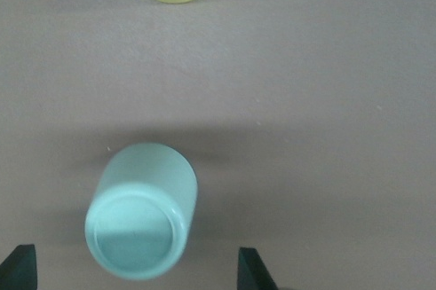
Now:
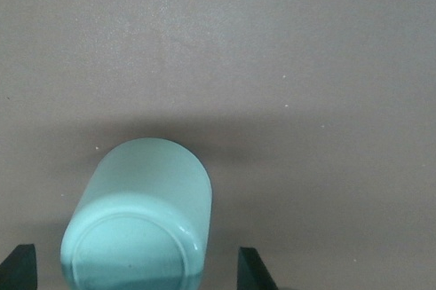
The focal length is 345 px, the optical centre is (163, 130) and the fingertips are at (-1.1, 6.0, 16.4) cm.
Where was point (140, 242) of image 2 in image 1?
[142, 217]
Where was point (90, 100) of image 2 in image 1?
[104, 111]
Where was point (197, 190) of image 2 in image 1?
[185, 183]
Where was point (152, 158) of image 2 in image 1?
[152, 157]
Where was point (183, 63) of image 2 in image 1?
[179, 86]
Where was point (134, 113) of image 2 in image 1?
[139, 122]
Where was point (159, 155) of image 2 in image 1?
[158, 156]
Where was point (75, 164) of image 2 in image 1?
[90, 161]
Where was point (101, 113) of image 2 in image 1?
[113, 122]
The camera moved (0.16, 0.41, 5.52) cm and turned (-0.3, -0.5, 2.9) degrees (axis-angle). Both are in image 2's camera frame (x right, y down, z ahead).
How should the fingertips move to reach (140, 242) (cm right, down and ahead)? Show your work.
Same point in image 1: (142, 217)
Lens distortion: small
Without the rotation = (142, 217) rotated by (0.3, 0.5, -2.9) degrees = (149, 216)
Disparity in y = 216 - 242 = -26 px
Pixels from centre = 216 - 130 = 86 px
Depth = (focal length * move down - pixels from centre * move ahead) / disparity = (345 * 0.41 - 86 * 5.52) / (-26) = (141.45 - 474.72) / (-26) = -333.27 / (-26) = 12.8 cm
Right of the camera = (x - centre x) * depth / focal length = (140 - 163) * 12.8 / 345 = -0.9 cm
Down from the camera = (y - centre y) * depth / focal length = (242 - 130) * 12.8 / 345 = 4.2 cm
Offset = (right, down, depth) - fingertips = (-0.9, 4.2, 12.8) - (-1.1, 6.0, 16.4) = (0.2, -1.8, -3.6) cm
Is that point where the fingertips would close? no
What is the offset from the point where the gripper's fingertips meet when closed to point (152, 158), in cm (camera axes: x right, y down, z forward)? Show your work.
Same point in image 1: (152, 157)
Lens distortion: small
Without the rotation = (152, 157) rotated by (0.3, 0.5, -2.9) degrees = (156, 156)
Disparity in x = 156 - 152 = 4 px, too small to triangulate
Depth by eye: about 17.3 cm
Right of the camera = (x - centre x) * depth / focal length = (152 - 163) * 17.3 / 345 = -0.6 cm
Down from the camera = (y - centre y) * depth / focal length = (158 - 130) * 17.3 / 345 = 1.4 cm
Offset = (right, down, depth) - fingertips = (-0.6, 1.4, 17.3) - (-1.1, 6.0, 16.4) = (0.5, -4.6, 0.9) cm
Is that point where the fingertips would close? no
